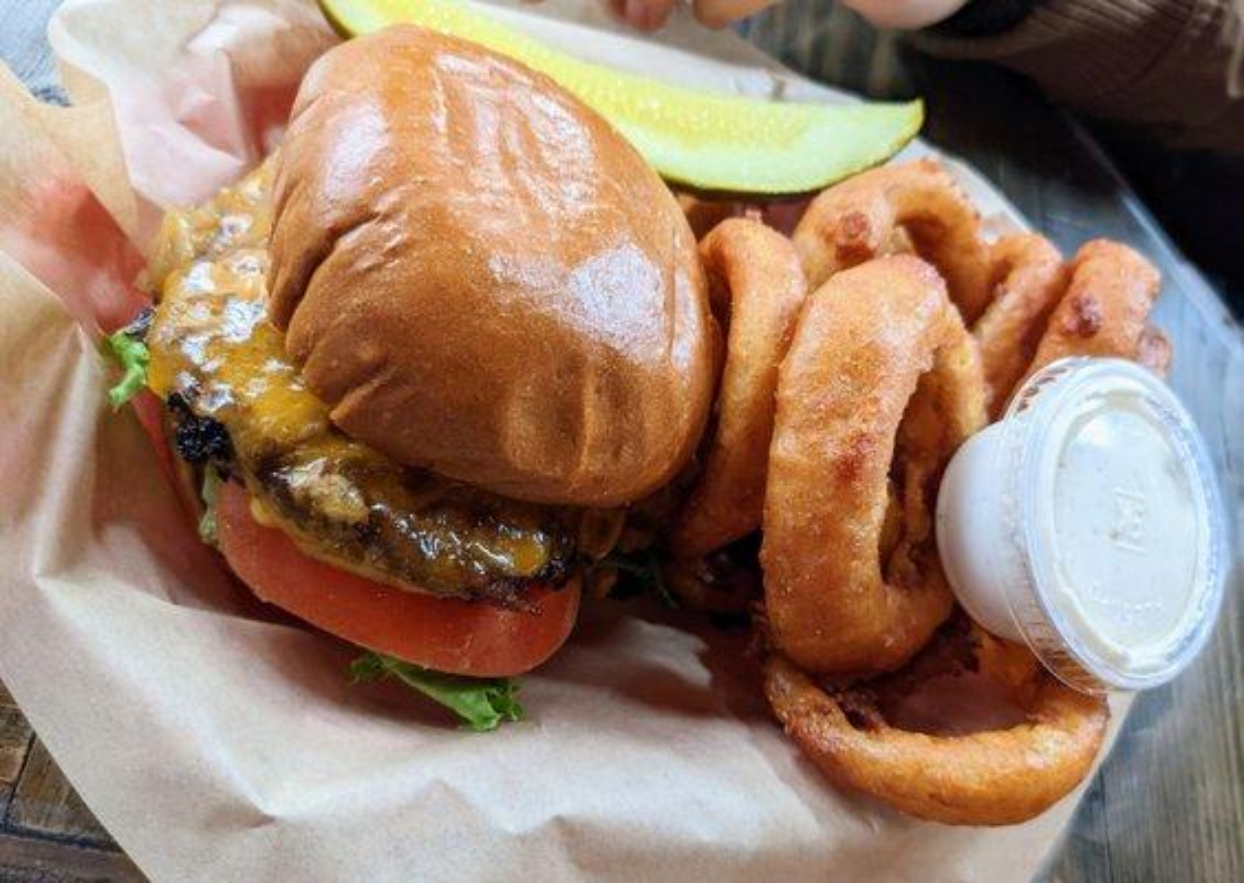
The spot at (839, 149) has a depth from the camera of 47.4 cm.
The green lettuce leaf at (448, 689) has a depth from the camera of 37.9 cm.
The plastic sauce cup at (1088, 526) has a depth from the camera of 38.6 cm.
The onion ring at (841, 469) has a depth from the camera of 36.9 cm.
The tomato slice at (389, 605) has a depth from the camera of 37.2 cm.
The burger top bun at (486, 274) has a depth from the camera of 33.7 cm.
